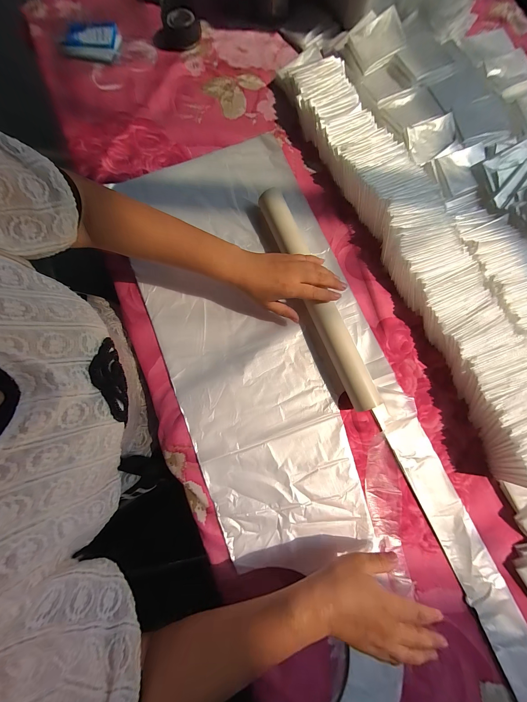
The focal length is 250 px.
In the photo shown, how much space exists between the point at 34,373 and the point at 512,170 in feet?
2.154

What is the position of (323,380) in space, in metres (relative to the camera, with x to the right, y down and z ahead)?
(0.090, 0.044, 0.375)

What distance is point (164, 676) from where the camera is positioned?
9.54 inches

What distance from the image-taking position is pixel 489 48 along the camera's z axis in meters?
0.403

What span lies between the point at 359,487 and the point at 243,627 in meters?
0.203

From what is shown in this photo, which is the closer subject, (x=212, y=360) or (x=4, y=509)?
(x=4, y=509)

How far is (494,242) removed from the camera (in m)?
0.365

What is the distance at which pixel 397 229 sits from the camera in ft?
1.192

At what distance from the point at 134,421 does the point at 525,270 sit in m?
0.610

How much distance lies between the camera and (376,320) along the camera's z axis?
0.389 meters

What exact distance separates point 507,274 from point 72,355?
0.560 metres

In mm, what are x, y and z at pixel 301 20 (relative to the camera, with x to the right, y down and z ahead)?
(66, -583, 436)

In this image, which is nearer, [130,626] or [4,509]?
[4,509]

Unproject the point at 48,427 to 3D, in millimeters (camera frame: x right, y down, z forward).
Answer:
(-180, 64, 207)

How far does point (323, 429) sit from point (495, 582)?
0.287 metres

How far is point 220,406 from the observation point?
36.5cm

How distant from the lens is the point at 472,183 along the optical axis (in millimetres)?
382

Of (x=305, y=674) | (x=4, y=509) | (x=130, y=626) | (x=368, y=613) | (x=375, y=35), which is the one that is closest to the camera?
(x=4, y=509)

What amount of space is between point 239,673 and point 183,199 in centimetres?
61.1

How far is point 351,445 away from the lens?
1.175ft

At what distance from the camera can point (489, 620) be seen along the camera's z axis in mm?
313

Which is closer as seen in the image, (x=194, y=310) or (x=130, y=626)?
(x=130, y=626)

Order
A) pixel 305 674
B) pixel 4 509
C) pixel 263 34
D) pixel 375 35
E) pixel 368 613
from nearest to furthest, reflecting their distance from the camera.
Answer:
1. pixel 4 509
2. pixel 368 613
3. pixel 305 674
4. pixel 375 35
5. pixel 263 34
